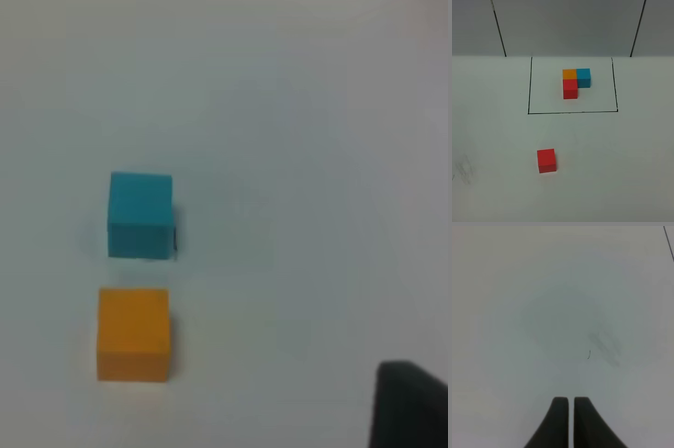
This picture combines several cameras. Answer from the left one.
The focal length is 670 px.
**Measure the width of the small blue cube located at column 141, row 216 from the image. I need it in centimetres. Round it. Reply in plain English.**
A gripper closing on the small blue cube located at column 141, row 216 needs an opening of about 4 centimetres.

